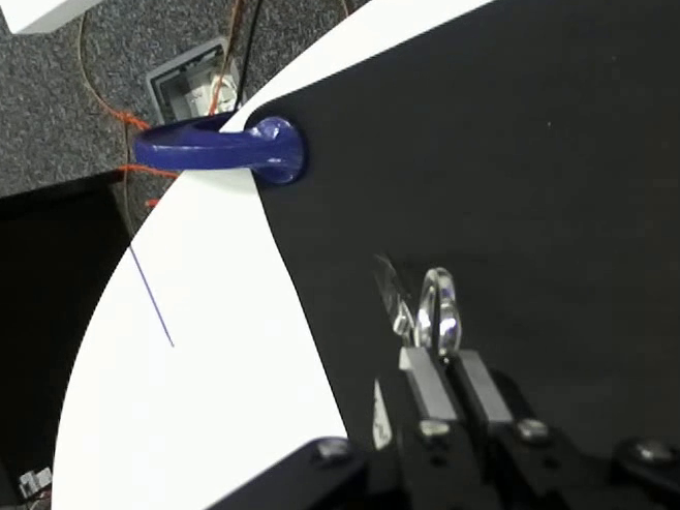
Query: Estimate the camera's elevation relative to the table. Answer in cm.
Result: ~27.9 cm
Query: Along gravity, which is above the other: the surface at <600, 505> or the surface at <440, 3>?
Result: the surface at <600, 505>
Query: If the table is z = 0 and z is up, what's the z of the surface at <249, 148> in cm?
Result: ~1.7 cm
